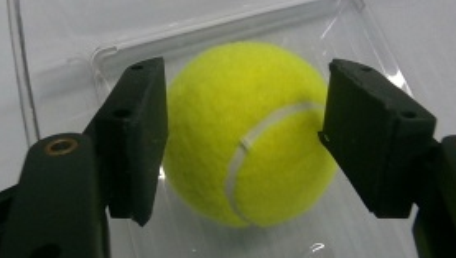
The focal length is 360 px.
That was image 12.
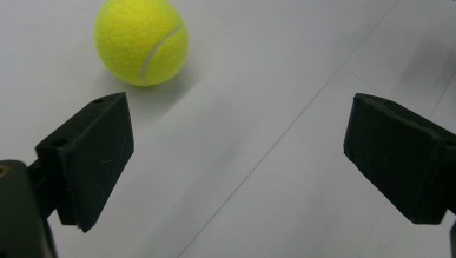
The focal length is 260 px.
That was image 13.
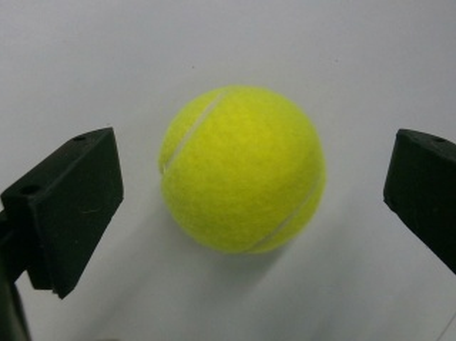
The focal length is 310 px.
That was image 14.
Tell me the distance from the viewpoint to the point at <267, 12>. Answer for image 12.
Roughly 189 millimetres.
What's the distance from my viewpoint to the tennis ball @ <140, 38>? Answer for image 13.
160 millimetres or so.
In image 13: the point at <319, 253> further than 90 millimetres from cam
yes
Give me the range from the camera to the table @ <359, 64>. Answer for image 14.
Roughly 188 millimetres from the viewpoint.
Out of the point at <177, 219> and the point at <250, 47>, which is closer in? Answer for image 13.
That's the point at <177, 219>.
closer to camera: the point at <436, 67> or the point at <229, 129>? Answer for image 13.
The point at <229, 129>, it seems.
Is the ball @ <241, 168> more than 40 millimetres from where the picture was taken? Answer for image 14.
yes
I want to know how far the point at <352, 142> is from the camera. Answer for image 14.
About 173 millimetres.
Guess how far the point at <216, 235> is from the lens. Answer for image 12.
I'd say 155 millimetres.
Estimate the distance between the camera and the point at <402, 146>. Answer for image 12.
Roughly 80 millimetres from the viewpoint.
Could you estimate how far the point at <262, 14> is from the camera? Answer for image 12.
Somewhere near 189 millimetres.
